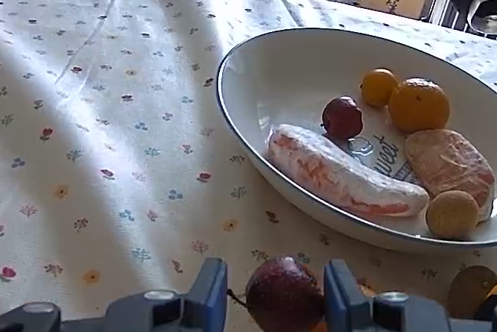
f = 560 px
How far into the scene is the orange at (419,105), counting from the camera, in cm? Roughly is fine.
34 cm.
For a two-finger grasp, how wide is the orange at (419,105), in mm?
40 mm.
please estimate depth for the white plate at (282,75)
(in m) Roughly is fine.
0.35 m.
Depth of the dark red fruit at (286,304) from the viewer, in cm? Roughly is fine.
13 cm.
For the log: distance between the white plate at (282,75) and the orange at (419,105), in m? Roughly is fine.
0.09 m.
